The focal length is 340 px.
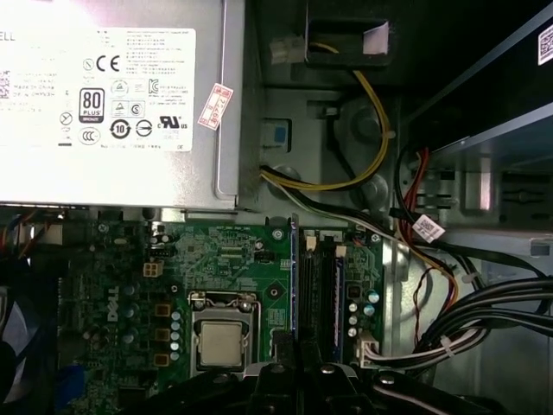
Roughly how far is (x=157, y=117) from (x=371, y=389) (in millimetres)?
109

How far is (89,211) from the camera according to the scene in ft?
0.862

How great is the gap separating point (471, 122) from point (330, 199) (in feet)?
0.362

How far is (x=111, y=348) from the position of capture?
0.255 meters

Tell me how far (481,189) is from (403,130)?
0.076 metres

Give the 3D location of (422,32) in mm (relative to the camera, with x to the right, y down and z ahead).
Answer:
(68, -82, 155)

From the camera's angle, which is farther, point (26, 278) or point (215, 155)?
point (26, 278)

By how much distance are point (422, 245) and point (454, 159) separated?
62 mm

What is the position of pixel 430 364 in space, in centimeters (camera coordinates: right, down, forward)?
(8.8, 8.6, 19.2)

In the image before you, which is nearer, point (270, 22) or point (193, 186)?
point (193, 186)

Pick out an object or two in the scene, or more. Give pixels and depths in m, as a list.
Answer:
- silver power supply (103,96): 0.117 m
- processor socket (219,341): 0.249 m

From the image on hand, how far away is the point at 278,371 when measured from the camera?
10.7 cm

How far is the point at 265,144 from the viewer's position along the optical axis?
266 mm

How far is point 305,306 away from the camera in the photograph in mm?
248

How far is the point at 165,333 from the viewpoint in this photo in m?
0.249

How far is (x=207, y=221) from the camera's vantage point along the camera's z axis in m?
0.259

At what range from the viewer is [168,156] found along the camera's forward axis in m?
0.116

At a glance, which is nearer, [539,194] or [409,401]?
[409,401]
